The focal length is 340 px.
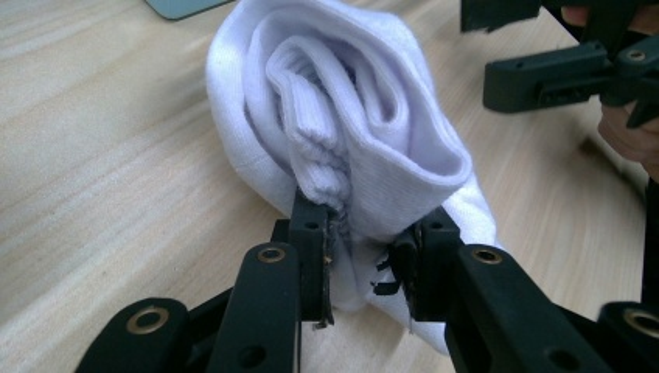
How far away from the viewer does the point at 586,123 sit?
9.70 inches

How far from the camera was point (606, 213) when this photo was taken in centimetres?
21.1

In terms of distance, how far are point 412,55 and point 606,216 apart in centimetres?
20.7

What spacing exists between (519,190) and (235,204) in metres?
0.151

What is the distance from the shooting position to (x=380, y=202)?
0.080 metres

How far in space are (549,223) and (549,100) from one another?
0.081 m

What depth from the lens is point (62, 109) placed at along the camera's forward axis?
10.2 centimetres

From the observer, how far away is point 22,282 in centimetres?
8.3

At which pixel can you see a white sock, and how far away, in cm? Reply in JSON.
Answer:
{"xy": [342, 132], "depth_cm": 8.2}

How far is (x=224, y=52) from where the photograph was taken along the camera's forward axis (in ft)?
0.276

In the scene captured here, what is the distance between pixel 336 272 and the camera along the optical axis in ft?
0.309

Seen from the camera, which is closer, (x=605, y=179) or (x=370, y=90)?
(x=370, y=90)

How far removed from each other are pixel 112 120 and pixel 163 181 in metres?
0.026

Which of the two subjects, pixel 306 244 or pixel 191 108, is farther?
pixel 191 108

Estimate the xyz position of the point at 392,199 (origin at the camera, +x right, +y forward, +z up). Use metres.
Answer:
(0.015, 0.079, -0.003)

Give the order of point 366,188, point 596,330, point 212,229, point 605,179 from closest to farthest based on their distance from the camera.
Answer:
point 596,330
point 366,188
point 212,229
point 605,179

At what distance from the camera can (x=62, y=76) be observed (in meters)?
0.105

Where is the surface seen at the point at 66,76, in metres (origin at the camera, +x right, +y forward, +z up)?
(-0.083, 0.106, 0.035)
